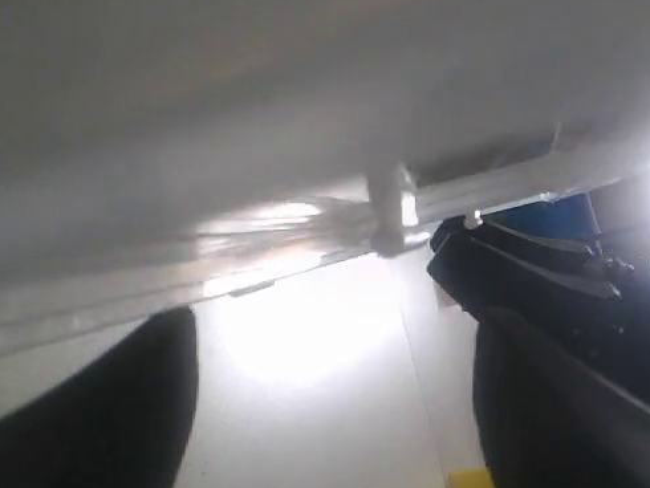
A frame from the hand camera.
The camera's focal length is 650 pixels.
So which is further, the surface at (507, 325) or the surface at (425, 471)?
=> surface at (425, 471)
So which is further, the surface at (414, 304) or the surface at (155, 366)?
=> surface at (414, 304)
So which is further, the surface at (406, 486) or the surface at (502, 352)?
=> surface at (406, 486)
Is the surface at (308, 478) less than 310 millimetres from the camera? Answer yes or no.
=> no
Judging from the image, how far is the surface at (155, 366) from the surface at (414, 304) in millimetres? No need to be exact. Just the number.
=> 928
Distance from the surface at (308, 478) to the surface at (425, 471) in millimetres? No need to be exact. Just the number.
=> 350
